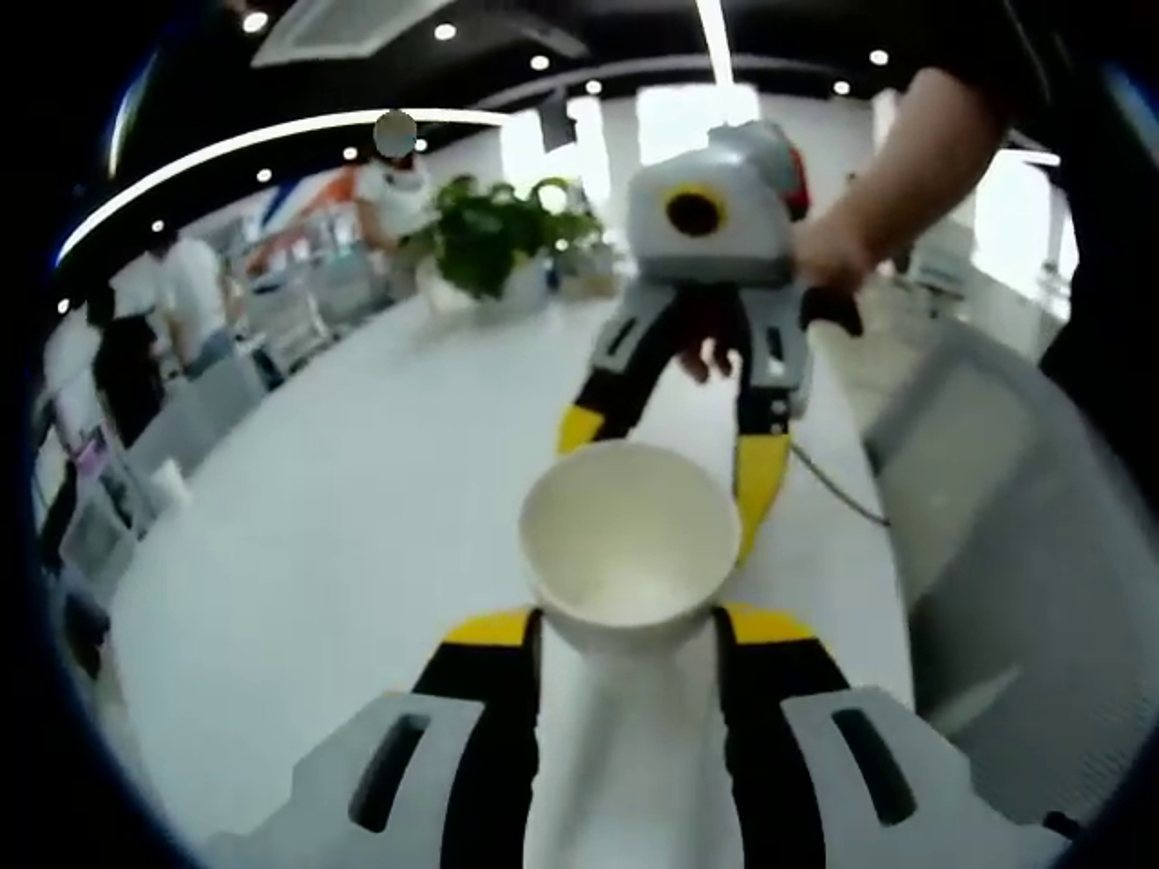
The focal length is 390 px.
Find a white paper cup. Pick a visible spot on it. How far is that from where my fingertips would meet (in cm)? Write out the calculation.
Where the fingertips would meet: at (611, 593), depth ≈ 12.4 cm
White paper cup: at (629, 533), depth ≈ 14.3 cm
Forward = object depth − fingertip depth = 14.3 − 12.4 = 1.9 cm
Right of the fingertips ≈ 0.7 cm
Down from the fingertips ≈ -1.7 cm
Straight-line distance = √(forward² + right² + down²) = √(1.9² + 0.7² + (-1.7)²) = 2.6 cm
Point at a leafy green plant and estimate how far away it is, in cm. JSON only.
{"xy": [489, 230], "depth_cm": 57.6}
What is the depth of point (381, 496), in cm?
34.6
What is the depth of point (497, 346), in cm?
62.4
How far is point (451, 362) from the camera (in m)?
0.593
